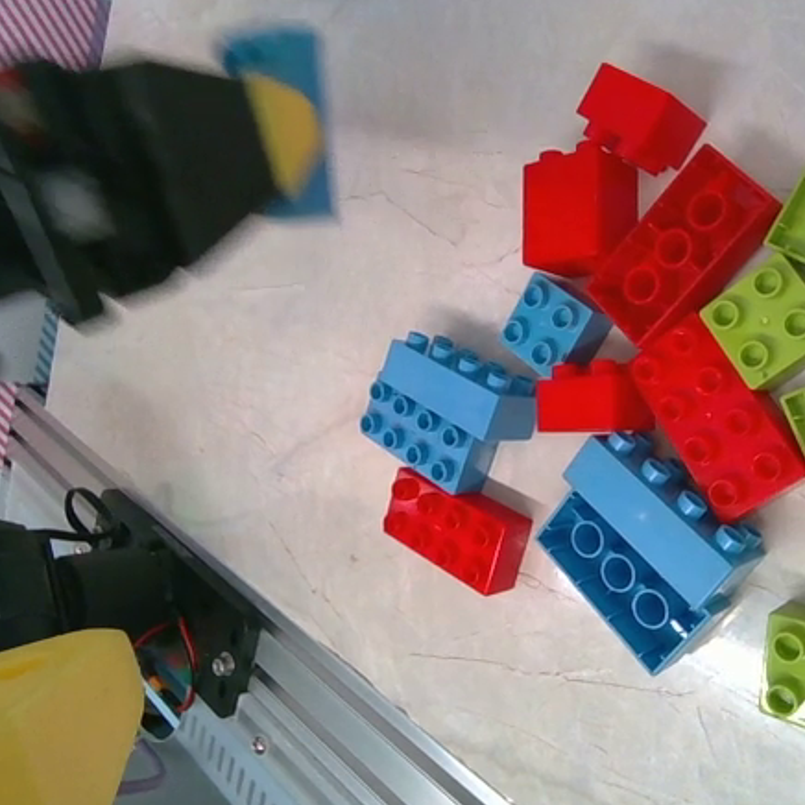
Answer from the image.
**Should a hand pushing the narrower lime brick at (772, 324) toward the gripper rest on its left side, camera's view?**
no

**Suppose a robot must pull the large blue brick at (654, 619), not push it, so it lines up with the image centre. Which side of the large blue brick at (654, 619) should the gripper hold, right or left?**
left

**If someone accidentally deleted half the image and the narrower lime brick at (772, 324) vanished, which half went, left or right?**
right

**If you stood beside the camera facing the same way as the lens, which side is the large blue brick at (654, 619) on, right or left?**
right

